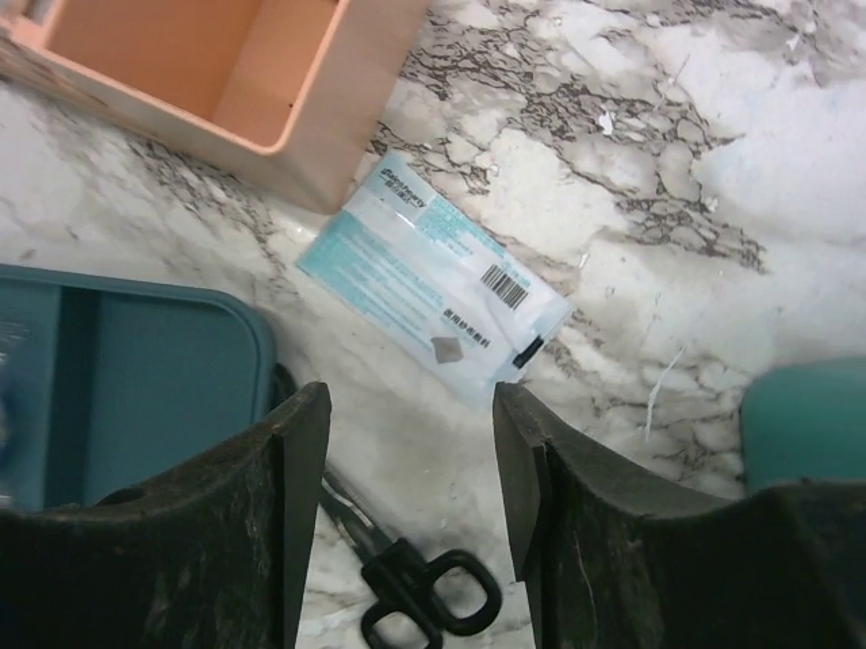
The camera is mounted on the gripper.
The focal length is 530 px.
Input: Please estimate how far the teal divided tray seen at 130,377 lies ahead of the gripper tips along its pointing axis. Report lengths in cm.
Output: Roughly 4 cm.
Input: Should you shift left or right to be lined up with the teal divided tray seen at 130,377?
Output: Left.
